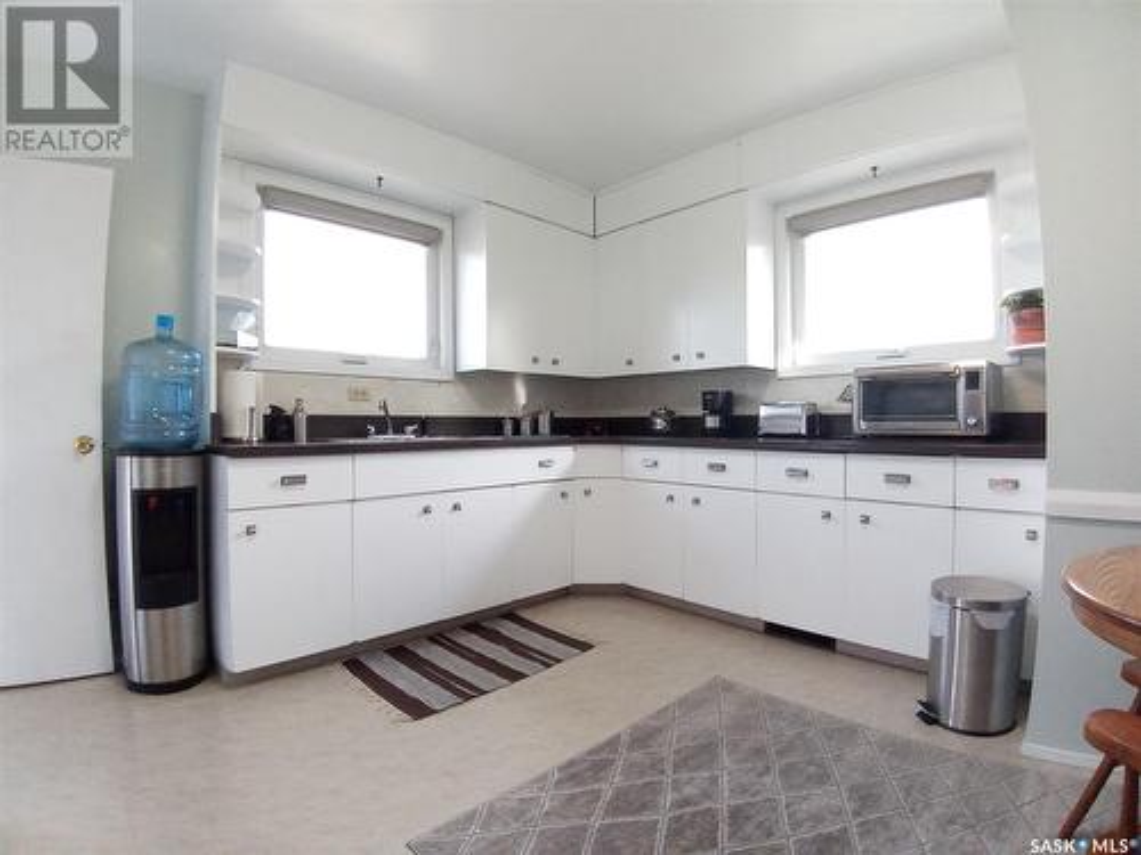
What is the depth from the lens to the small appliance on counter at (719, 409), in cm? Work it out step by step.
Edges: (716, 389), (716, 434)
Real span across the line of sight ≈ 28.2 cm
Span in the image = 434 − 389 = 45 px
Focal length ≈ 560 px
Distance = focal length × real span ÷ span in the image = 560 × 28.2 ÷ 45 = 350.9 cm
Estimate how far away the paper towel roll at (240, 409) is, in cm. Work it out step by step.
Edges: (241, 369), (241, 441)
Real span across the line of sight ≈ 32.2 cm
Span in the image = 441 − 369 = 72 px
Distance = focal length × real span ÷ span in the image = 560 × 32.2 ÷ 72 = 250.4 cm
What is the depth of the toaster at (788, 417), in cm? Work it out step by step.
Edges: (757, 420), (818, 420)
Real span across the line of sight ≈ 32.7 cm
Span in the image = 818 − 757 = 61 px
Distance = focal length × real span ÷ span in the image = 560 × 32.7 ÷ 61 = 300.2 cm
